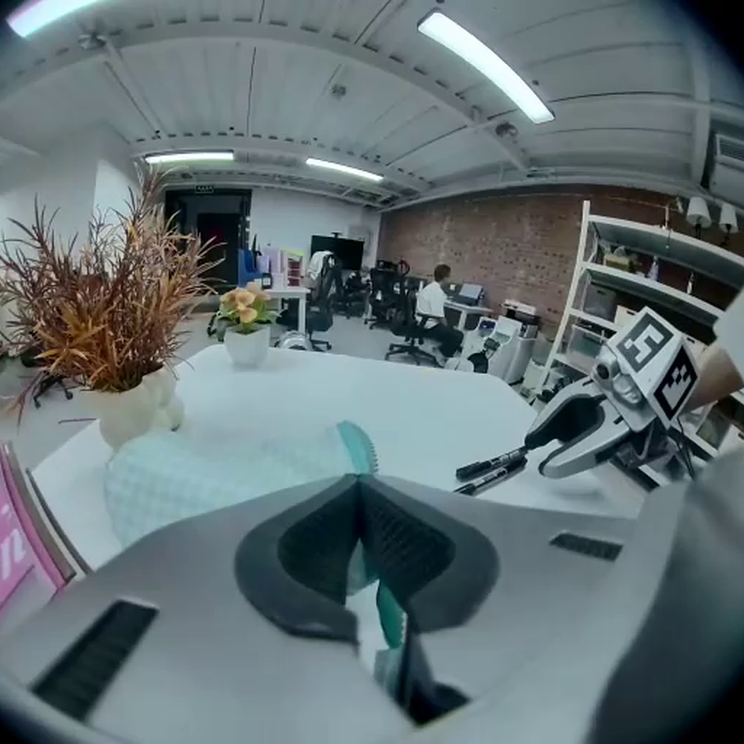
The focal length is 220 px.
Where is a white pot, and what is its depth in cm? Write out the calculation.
Pixel: (246, 349)
Endpoints: (225, 345), (268, 345)
Apparent size = 268 - 225 = 43 px
Physical size ~ 8.0 cm
Depth = focal length * physical size / apparent size = 220 * 8.0 / 43 = 40.9 cm
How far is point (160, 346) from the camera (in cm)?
16.9
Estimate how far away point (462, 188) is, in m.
2.594
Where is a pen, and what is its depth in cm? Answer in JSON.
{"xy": [470, 488], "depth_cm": 18.9}
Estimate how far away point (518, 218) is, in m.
2.100
